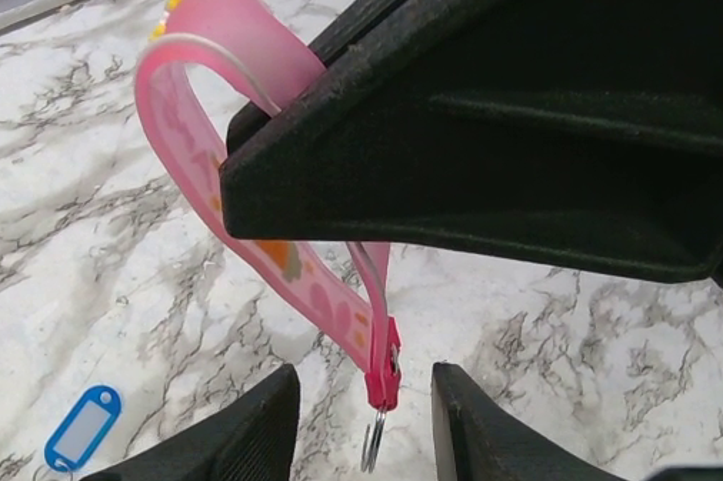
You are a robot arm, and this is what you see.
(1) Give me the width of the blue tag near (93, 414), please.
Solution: 2.1 cm.
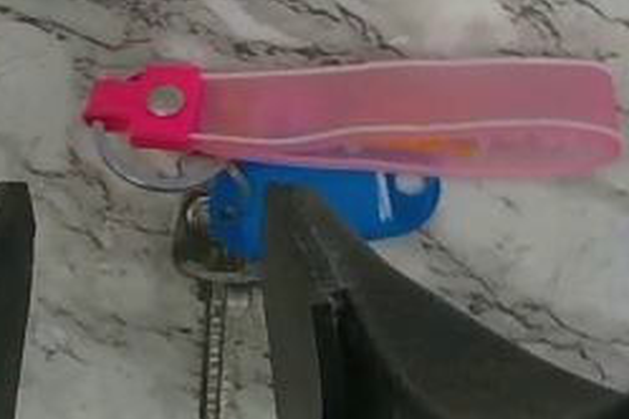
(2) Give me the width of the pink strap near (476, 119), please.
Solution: 2.0 cm.
